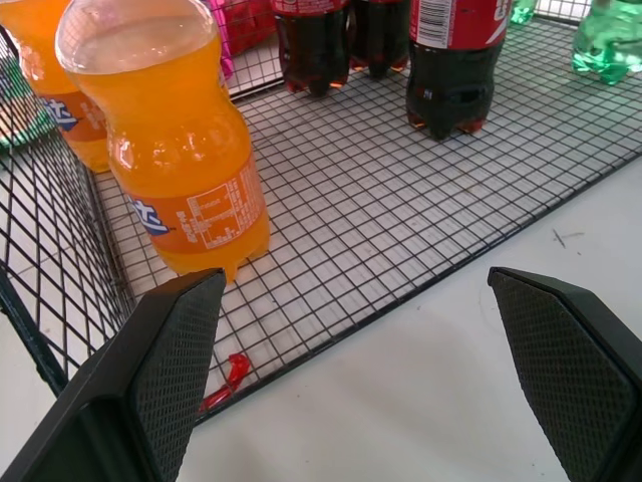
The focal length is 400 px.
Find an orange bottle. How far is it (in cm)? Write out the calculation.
Location: (177, 152)
Edge pixels: (109, 162), (232, 102)
Apparent size = √((232 - 109)² + (162 - 102)²) = 137 px
Real size ≈ 5.9 cm
Depth = focal length × real size / apparent size = 400 × 5.9 / 137 = 17.2 cm
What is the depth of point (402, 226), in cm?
23.2
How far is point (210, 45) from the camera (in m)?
0.152
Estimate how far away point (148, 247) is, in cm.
23.9
